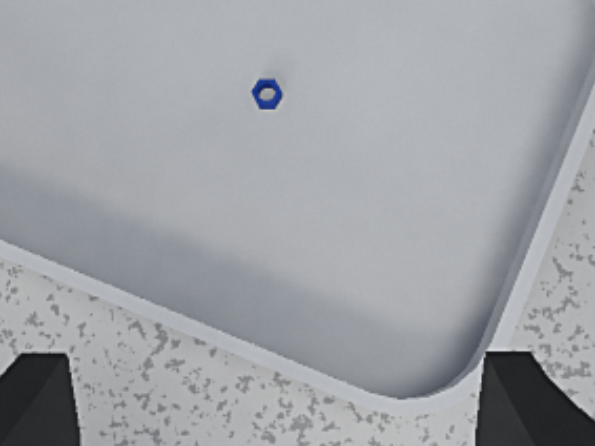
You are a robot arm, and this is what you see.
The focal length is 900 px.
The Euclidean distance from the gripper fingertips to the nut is 31 cm.
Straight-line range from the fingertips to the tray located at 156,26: 34 cm.
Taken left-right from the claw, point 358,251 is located 3 cm right.
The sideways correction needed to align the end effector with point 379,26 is 4 cm right.
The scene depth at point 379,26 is 43 cm.
